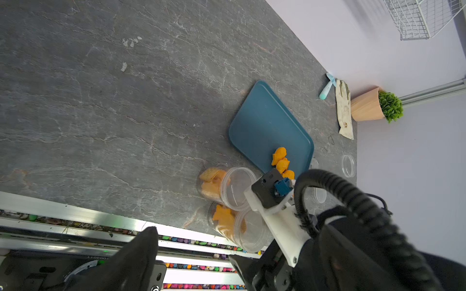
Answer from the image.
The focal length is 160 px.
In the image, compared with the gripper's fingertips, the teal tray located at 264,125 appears higher.
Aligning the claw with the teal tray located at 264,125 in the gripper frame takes 85 millimetres to the right and 80 millimetres down.
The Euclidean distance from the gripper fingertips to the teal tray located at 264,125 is 392 millimetres.
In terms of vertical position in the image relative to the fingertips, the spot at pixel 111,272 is further down.
